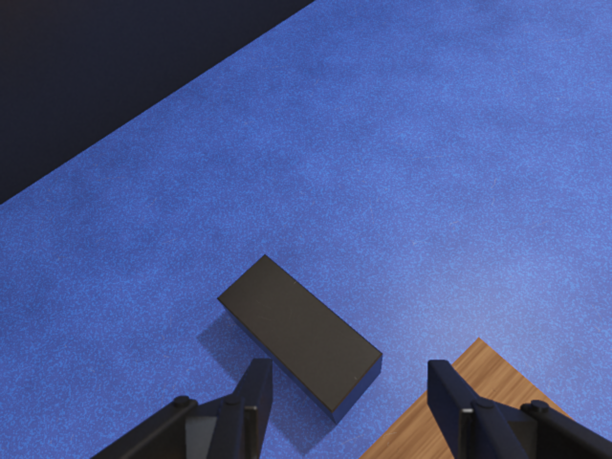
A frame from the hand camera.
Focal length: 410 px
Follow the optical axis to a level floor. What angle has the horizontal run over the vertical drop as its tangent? approx. 34 degrees
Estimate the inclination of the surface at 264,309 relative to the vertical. approx. 90 degrees
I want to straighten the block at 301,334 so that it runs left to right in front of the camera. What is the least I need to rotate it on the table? approx. 44 degrees
